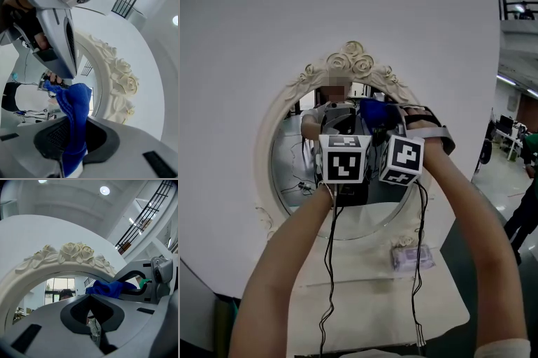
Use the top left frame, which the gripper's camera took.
- Which of the point at (95, 53) and the blue cloth at (74, 113) is at the front, depth-wise?
- The blue cloth at (74, 113).
- closer to camera: the point at (39, 49) or the rose crest at (121, 78)?
- The point at (39, 49).
- Depth check: which is nearer the camera, the point at (111, 49) or the point at (74, 105)?
- The point at (74, 105).
- The point at (72, 130) — depth? Answer in mm.
- Approximately 81mm.
- Would you say the point at (118, 93) is behind the point at (68, 73), depth-wise, from the camera's view?
- Yep.
